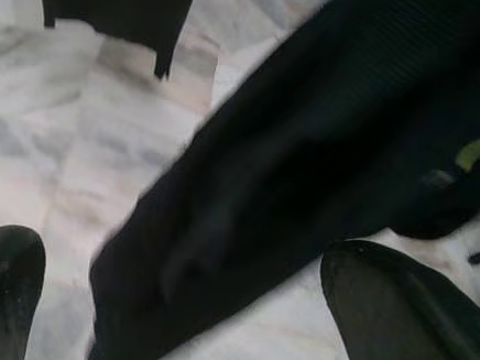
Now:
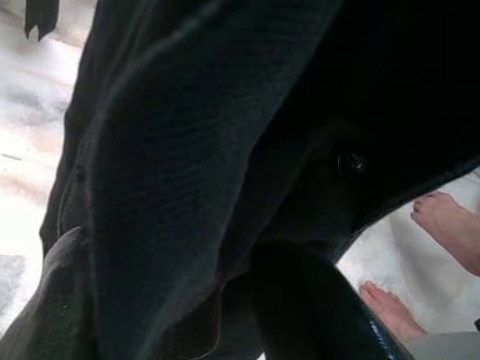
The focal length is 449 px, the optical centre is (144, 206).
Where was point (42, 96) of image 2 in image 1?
[129, 143]
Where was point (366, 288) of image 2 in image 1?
out of view
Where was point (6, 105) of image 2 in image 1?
[95, 148]
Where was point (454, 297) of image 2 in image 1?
out of view
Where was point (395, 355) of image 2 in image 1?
on the gripper
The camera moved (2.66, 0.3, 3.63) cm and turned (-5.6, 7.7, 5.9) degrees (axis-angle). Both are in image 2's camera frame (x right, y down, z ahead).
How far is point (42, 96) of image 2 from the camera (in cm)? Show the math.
Same point in image 1: (129, 143)
Lens distortion: small
Corrected for the turn = (129, 143) rotated by (5.6, -7.7, -5.9) degrees = (58, 101)
Parallax in x = 58 − 42 = 16 px
Pixels from centre = 58 − 144 = -86 px
Depth = (focal length × move right − pixels from centre × move ahead) / parallax = (449 × 2.66 − (-86) × 3.63) / 16 = (1194.34 − (-312.18)) / 16 = 1506.52 / 16 = 94.2 cm
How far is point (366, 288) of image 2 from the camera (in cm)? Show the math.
Same point in image 1: out of view, so can't triangulate
Estimated depth ≈ 88.1 cm
